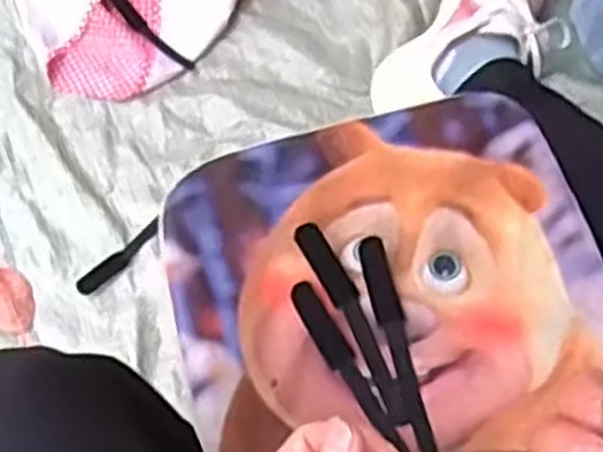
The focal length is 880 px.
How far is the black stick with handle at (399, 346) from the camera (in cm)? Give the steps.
Edge pixels: (368, 237), (429, 451)
True span ≈ 13.5 cm
Span in the image = √((429 − 368)² + (451 − 237)²) = 223 px
Distance from the camera = focal length × true span ÷ span in the image = 880 × 13.5 ÷ 223 = 53.3 cm
